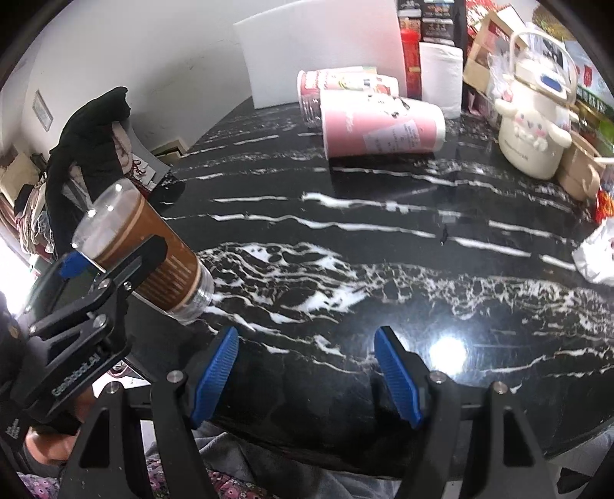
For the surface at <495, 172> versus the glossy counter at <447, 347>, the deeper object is the surface at <495, 172>.
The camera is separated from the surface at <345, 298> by 17.1cm.
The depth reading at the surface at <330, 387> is 13.8cm.
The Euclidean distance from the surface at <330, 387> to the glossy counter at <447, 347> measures 8.3cm.
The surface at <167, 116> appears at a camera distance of 75.4cm.
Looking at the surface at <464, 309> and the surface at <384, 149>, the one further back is the surface at <384, 149>.
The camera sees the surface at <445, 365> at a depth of 12.5cm.
